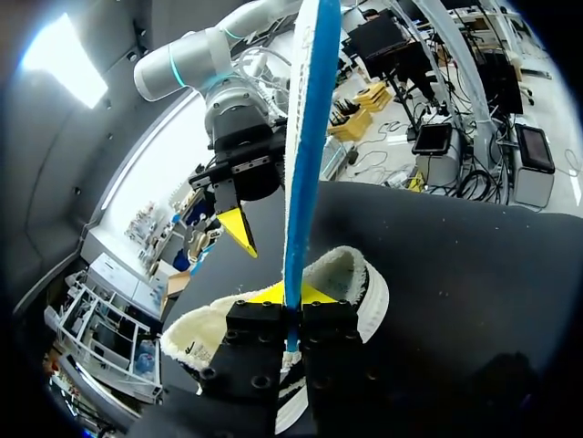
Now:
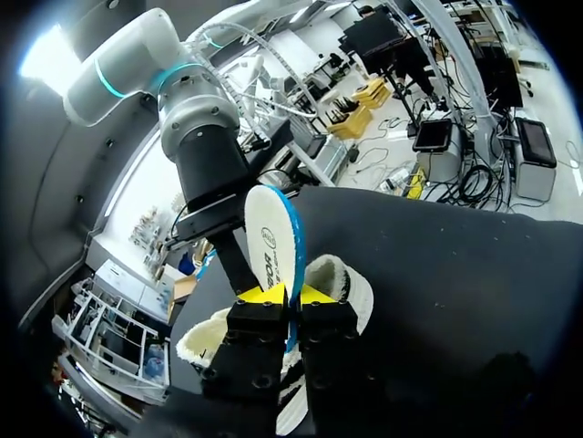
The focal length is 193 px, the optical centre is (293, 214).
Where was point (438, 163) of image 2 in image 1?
[437, 167]
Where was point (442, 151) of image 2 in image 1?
[441, 155]
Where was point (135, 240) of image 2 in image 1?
[130, 235]
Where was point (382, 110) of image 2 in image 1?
[382, 114]
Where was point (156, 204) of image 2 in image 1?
[153, 200]
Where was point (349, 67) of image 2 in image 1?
[351, 70]
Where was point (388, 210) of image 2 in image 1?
[391, 202]
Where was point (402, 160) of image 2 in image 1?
[401, 163]
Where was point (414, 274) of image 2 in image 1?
[418, 263]
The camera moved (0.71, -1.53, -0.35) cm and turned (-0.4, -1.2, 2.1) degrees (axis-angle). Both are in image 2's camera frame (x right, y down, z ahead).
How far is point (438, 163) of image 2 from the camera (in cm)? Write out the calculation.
In image 1: (437, 167)
Lens distortion: too large to triangulate
Depth by eye ≈ 70.0 cm
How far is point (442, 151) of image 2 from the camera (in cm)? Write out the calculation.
In image 1: (441, 155)
Lens distortion: too large to triangulate
Depth by eye ≈ 63.8 cm
